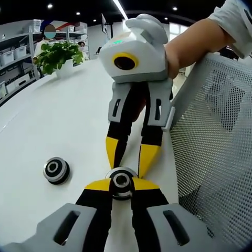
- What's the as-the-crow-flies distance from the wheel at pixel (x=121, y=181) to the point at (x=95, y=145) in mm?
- 83 mm
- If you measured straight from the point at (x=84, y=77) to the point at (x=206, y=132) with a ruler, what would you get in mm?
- 617 mm
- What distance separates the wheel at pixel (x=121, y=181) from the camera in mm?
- 126 mm
